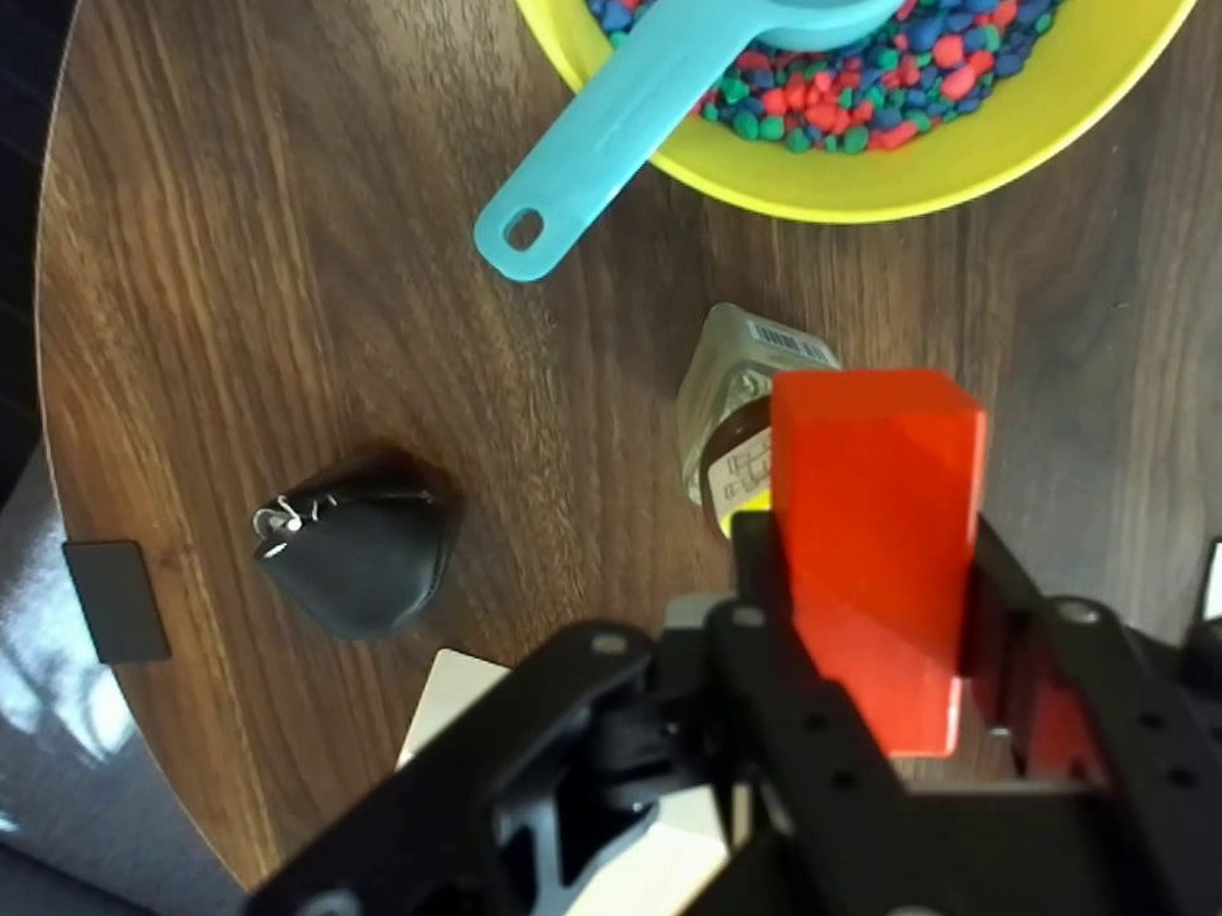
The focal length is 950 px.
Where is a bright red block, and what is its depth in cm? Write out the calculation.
Pixel: (881, 500)
Opposite edges: (784, 559), (969, 565)
Apparent size = sqrt((969 - 784)**2 + (565 - 559)**2) = 185 px
True size ~ 2.8 cm
Distance = focal length * true size / apparent size = 950 * 2.8 / 185 = 14.4 cm
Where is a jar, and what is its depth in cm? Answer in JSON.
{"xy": [709, 381], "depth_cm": 27.1}
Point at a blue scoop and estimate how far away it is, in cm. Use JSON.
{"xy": [595, 148], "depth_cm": 22.2}
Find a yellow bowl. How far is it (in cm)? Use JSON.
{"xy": [868, 193], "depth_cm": 24.5}
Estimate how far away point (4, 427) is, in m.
1.375
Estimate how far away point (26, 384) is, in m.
1.351
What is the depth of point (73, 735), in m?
1.108
